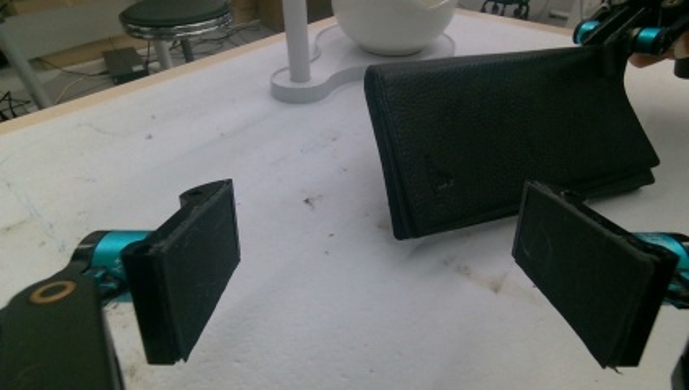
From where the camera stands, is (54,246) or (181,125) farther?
(181,125)

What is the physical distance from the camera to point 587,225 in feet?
0.252

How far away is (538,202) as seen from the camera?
3.70 inches

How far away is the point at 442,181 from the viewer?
7.63 inches

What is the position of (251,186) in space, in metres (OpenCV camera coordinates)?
(-0.064, -0.006, 0.240)

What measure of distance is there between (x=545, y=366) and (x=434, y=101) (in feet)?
0.461

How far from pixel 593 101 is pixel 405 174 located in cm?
14.8

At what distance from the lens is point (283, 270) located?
18.7 cm

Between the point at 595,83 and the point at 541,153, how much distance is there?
7.1 centimetres

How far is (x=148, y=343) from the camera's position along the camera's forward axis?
67 millimetres

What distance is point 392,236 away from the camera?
0.677ft

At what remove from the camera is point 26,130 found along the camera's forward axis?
0.291 metres

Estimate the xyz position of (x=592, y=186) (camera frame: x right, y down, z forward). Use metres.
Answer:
(0.157, -0.006, 0.223)

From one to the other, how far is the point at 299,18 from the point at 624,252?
0.304m

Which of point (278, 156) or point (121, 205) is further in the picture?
point (278, 156)

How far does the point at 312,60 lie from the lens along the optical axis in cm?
37.7

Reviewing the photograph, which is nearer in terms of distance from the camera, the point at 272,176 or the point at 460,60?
the point at 460,60

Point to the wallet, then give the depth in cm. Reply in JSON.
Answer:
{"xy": [502, 129], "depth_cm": 20.9}
